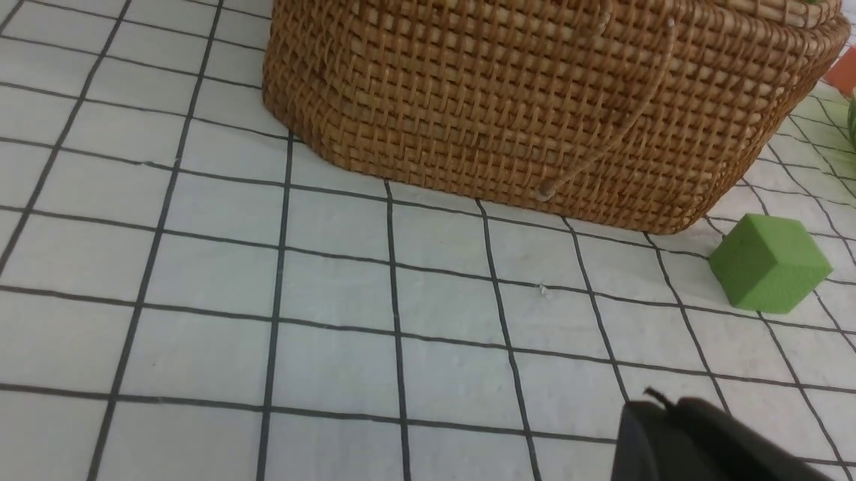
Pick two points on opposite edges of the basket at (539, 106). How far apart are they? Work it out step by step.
Physical span ≈ 24.1 cm
Edges: (275, 117), (784, 117)
Span in pixels = 784 − 275 = 509 px
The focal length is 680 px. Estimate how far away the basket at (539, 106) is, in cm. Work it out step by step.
Depth = focal length × physical span ÷ span in pixels = 680 × 24.1 ÷ 509 = 32.2 cm
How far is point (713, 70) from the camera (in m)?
0.289
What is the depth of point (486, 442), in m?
0.237
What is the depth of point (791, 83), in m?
0.296
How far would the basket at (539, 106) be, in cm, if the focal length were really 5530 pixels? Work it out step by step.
Depth = focal length × physical span ÷ span in pixels = 5530 × 24.1 ÷ 509 = 261.8 cm
